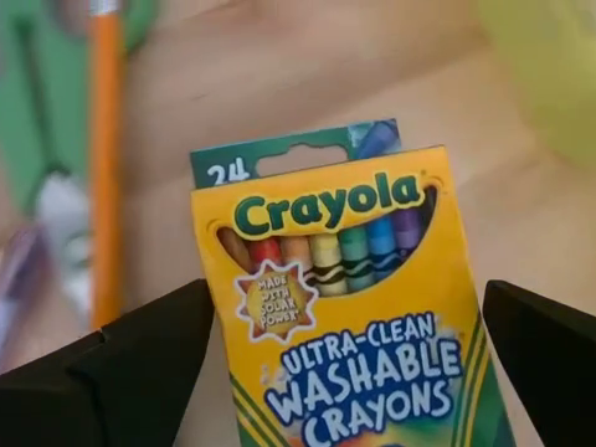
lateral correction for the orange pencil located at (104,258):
Left.
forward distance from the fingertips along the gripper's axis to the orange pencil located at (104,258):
2cm.
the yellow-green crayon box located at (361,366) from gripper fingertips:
2cm.
